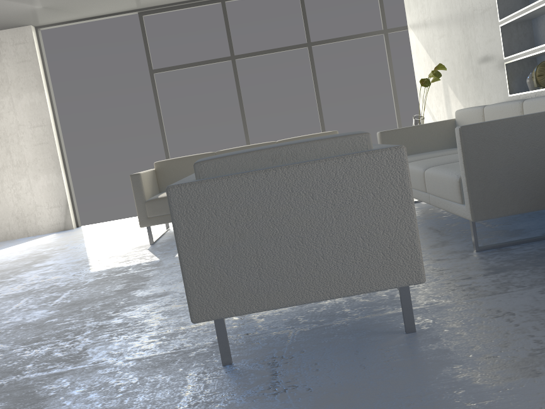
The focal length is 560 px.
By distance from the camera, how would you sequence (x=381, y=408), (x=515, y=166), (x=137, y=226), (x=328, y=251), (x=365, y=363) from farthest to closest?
(x=137, y=226)
(x=515, y=166)
(x=328, y=251)
(x=365, y=363)
(x=381, y=408)

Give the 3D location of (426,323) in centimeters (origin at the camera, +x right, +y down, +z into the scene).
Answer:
(50, 39, 184)

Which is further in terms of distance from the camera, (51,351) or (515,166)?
(515,166)

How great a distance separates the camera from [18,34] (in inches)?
262

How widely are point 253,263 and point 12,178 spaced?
602 cm

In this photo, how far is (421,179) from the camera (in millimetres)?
3209

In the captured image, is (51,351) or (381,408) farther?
(51,351)

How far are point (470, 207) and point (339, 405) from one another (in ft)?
4.68

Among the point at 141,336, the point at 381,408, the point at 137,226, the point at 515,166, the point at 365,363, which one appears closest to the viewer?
the point at 381,408

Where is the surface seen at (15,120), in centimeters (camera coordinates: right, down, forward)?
(-311, -102, 677)

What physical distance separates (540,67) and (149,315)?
278 centimetres

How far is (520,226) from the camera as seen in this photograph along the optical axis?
2.95 meters

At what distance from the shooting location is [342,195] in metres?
1.71

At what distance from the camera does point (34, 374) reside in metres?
2.02

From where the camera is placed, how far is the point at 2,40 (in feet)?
21.9

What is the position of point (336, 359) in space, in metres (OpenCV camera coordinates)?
(0.19, 0.46, 1.68)

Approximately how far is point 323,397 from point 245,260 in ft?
1.56

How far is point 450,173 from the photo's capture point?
2722 mm

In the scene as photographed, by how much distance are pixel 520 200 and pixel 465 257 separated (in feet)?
1.17

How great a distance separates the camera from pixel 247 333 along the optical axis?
2.05 m

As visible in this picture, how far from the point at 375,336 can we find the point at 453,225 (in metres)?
1.66

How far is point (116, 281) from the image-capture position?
11.1ft

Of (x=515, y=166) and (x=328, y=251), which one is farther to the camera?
(x=515, y=166)
